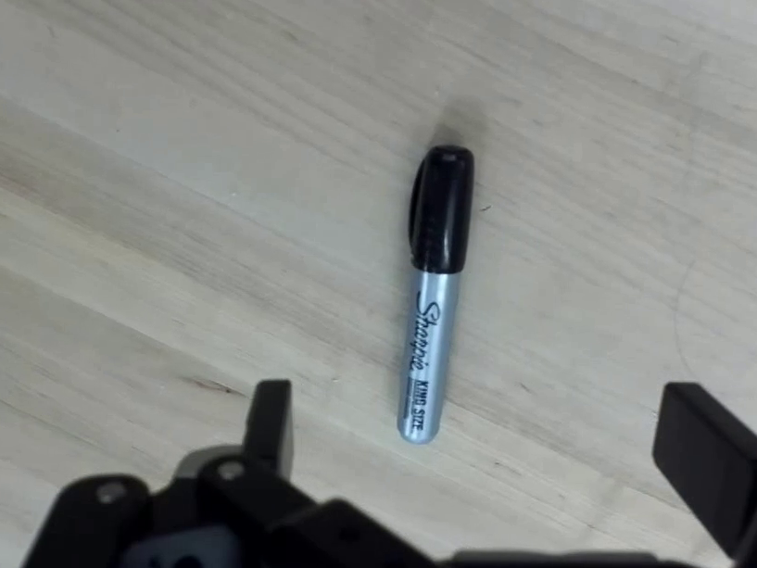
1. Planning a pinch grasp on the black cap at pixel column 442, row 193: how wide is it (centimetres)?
2.4 centimetres.
